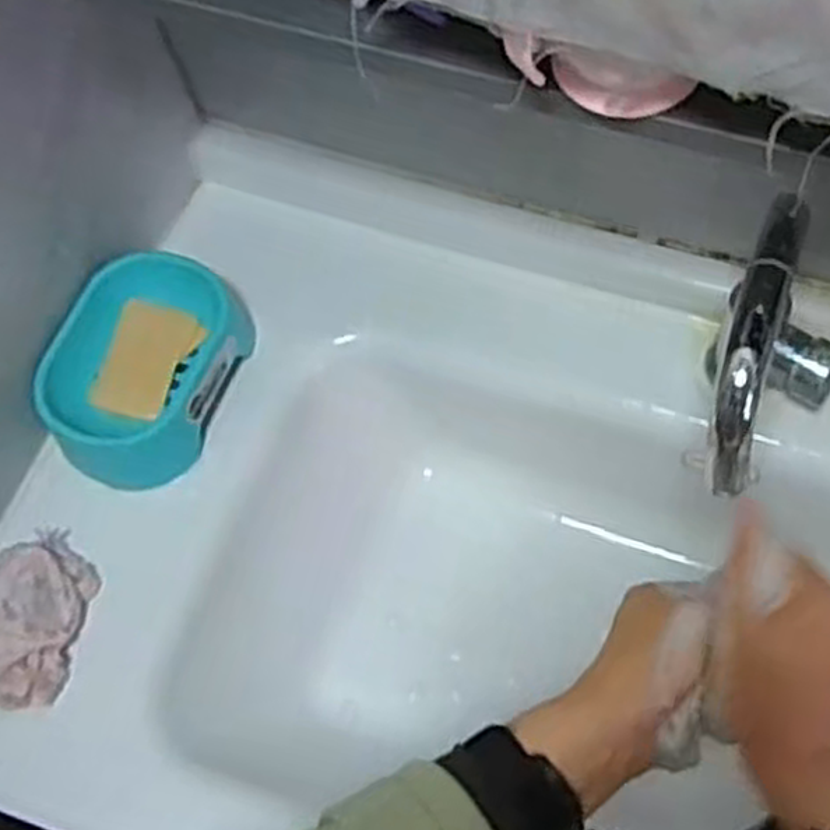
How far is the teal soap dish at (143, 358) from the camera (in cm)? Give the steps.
Edges: (196, 261), (86, 477)
True size ≈ 17.3 cm
Apparent size = √((196 - 86)² + (477 - 261)²) = 242 px
Focal length ≈ 1040 px
Depth = focal length × true size / apparent size = 1040 × 17.3 / 242 = 74.3 cm
